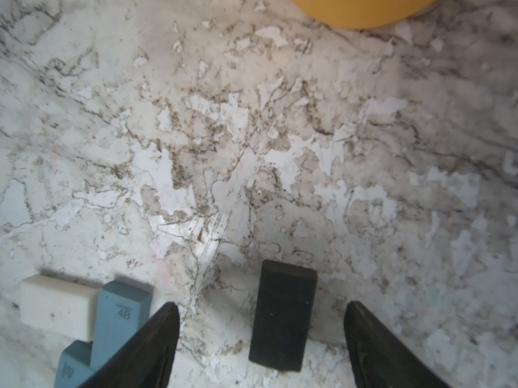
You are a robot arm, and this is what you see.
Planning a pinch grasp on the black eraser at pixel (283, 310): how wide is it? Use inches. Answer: Looks like 1.0 in.
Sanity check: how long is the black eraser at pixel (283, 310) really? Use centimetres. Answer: It's about 4.6 cm long.
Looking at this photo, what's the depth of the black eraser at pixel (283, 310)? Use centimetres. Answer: 9.7 cm.
